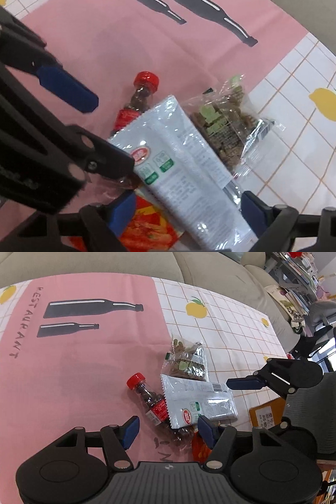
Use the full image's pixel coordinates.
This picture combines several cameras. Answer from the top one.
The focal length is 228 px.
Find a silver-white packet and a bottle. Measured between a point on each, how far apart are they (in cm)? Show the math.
Silver-white packet: at (190, 169), depth ~ 16.7 cm
Bottle: at (140, 96), depth ~ 18.6 cm
Offset in the image plane ~ 7.2 cm
Depth offset = 18.6 - 16.7 = 1.9 cm
Straight-line distance = sqrt(offset in the image plane**2 + depth offset**2) = sqrt(7.2**2 + 1.9**2) = 7.4 cm
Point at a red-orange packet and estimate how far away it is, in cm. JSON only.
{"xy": [148, 232], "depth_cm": 16.3}
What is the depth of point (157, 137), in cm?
16.6
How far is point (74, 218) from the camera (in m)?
0.08
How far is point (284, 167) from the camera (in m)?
0.21
